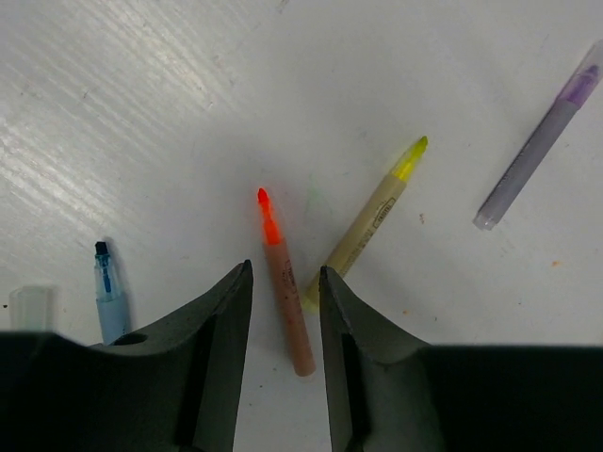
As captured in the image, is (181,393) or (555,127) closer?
(181,393)

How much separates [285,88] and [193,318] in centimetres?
11.7

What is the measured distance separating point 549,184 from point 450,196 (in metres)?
0.07

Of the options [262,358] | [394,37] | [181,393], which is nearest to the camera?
[181,393]

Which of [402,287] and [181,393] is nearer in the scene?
[181,393]

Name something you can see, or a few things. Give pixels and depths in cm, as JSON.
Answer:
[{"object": "purple pen", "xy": [537, 159], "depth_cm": 21.3}, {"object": "blue pen", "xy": [105, 294], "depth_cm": 16.3}, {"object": "orange pen", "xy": [284, 282], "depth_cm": 18.6}, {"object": "yellow pen", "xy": [366, 226], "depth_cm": 19.0}]

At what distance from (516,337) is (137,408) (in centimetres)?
25.8

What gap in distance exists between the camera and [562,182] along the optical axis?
223mm

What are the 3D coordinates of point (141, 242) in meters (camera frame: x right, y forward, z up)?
(-0.072, 0.166, -0.006)

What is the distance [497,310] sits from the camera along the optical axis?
9.17 inches

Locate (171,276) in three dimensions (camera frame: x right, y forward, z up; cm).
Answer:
(-6.0, 17.3, -2.3)

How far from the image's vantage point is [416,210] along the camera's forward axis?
0.655 ft

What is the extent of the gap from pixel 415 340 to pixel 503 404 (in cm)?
5.2

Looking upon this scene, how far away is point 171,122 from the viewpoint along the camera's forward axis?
0.16 meters

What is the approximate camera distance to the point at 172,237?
16.9 centimetres

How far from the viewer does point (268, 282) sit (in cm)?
18.6

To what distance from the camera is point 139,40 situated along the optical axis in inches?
5.80

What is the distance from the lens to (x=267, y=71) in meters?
0.16
